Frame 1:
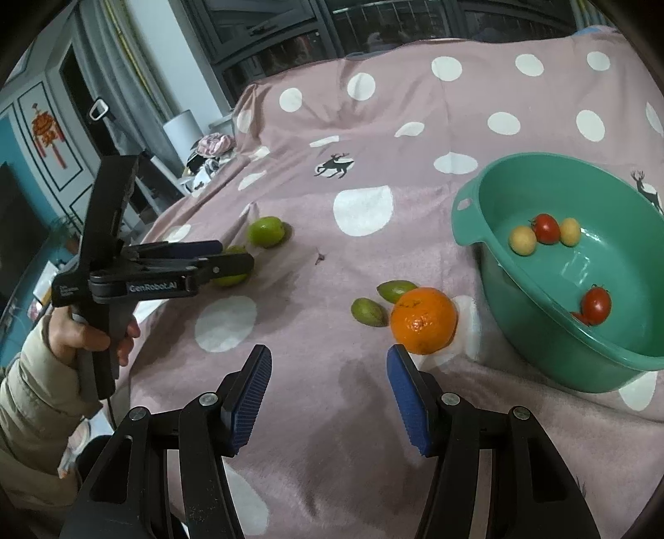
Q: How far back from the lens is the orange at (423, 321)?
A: Approximately 0.142 metres.
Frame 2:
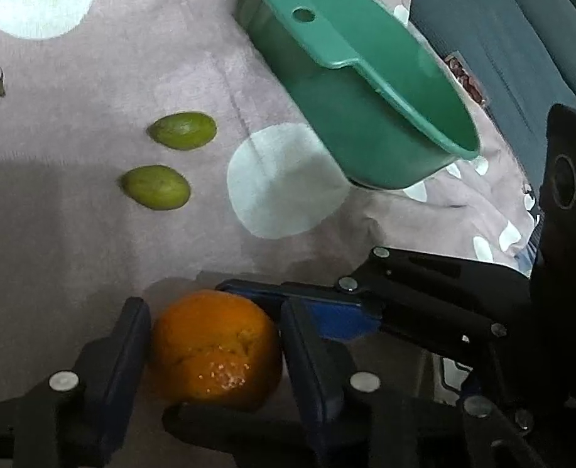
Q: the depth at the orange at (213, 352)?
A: Maybe 0.099 metres.
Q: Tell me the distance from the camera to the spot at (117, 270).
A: Maybe 0.134 metres.
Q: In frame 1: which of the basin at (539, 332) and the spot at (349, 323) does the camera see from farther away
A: The farther one is the spot at (349, 323).
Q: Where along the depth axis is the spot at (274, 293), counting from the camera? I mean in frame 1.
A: Maybe 0.249 metres.
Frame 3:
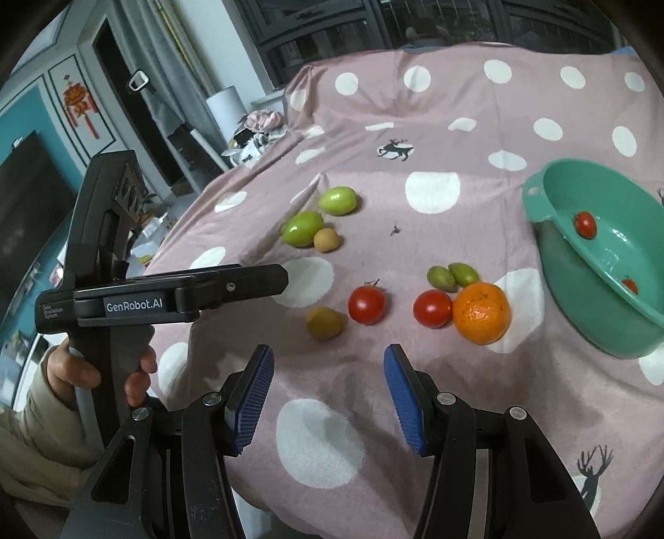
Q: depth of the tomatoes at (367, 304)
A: 0.194 metres from the camera.
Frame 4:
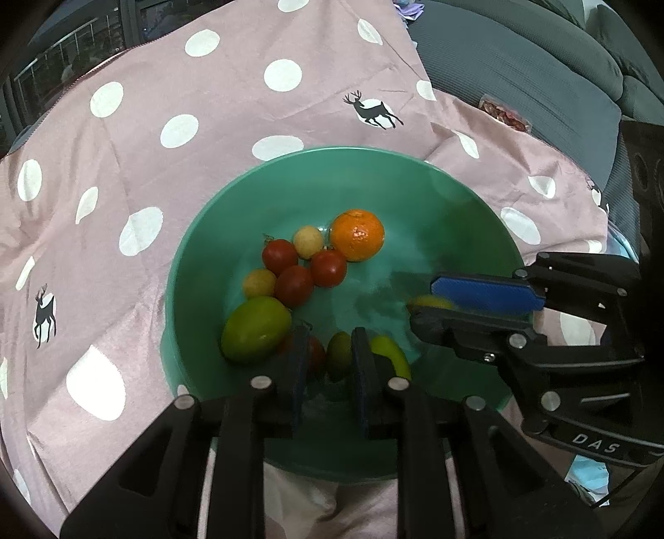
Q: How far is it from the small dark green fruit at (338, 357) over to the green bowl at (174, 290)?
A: It's about 0.105 metres.
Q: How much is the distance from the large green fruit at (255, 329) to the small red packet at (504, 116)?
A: Roughly 0.563 metres.
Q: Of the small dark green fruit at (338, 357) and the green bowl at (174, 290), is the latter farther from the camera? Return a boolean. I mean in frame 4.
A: False
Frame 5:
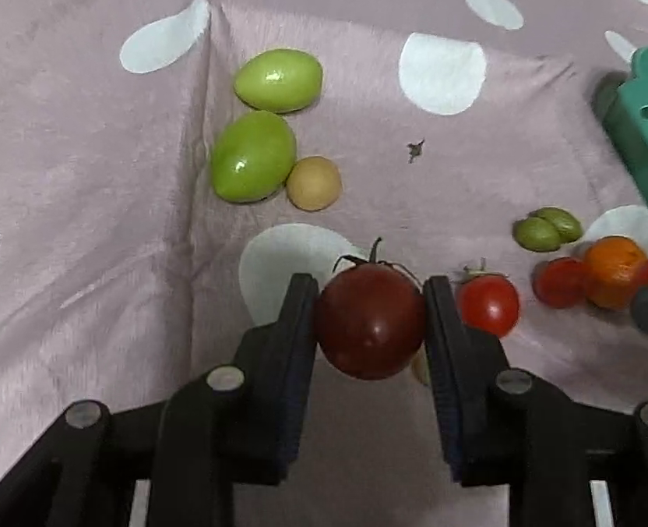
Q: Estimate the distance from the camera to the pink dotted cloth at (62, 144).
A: Looks like 0.219 metres.
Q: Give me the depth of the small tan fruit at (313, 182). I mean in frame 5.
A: 0.227 metres from the camera.
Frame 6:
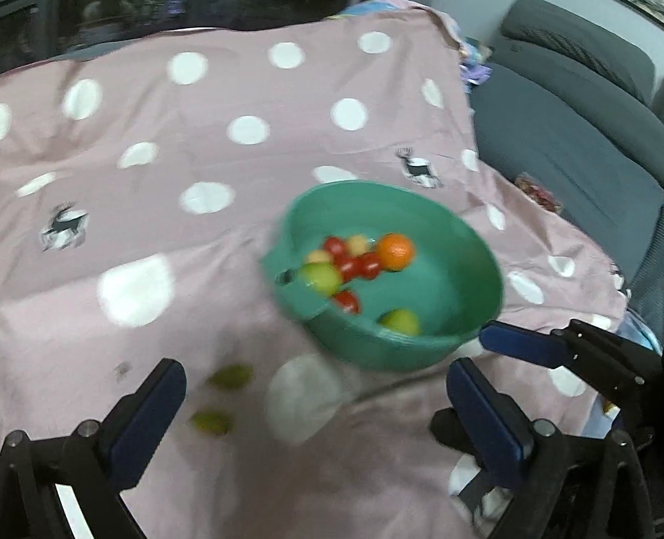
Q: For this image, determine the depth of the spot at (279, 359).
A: 0.227 metres from the camera.
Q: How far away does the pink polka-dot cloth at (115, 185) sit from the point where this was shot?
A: The pink polka-dot cloth at (115, 185) sits about 0.361 metres away.
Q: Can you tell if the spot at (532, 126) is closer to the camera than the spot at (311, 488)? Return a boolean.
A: False
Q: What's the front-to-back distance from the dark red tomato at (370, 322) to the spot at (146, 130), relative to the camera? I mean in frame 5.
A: 0.105 metres.
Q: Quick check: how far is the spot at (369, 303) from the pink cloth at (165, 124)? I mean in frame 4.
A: Just about 0.418 metres.
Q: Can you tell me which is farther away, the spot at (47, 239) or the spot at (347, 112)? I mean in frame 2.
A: I'd go with the spot at (347, 112).
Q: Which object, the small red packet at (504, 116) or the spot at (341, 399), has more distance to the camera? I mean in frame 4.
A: My answer is the small red packet at (504, 116).
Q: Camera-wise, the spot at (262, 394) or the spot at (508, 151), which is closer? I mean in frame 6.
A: The spot at (262, 394), it seems.
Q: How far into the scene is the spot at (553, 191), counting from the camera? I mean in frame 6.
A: It's roughly 0.562 metres from the lens.
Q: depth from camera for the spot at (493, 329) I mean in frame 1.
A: 0.135 metres, roughly.
